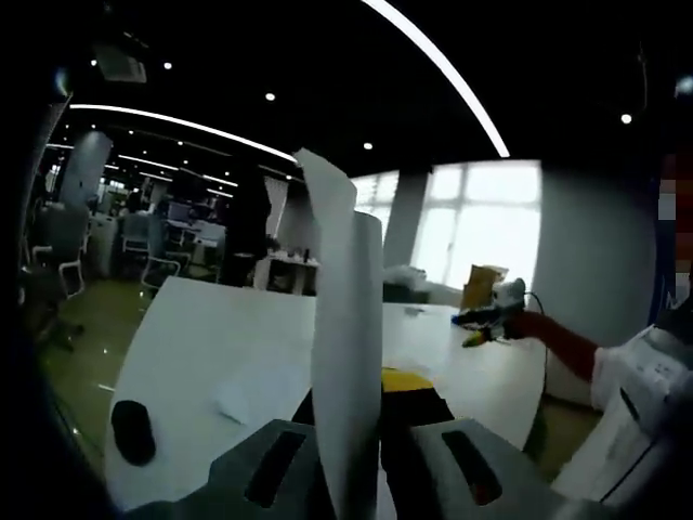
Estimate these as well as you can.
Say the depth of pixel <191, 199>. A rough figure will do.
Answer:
Estimated at 2.27 m.
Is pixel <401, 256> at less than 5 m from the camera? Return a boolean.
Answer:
true
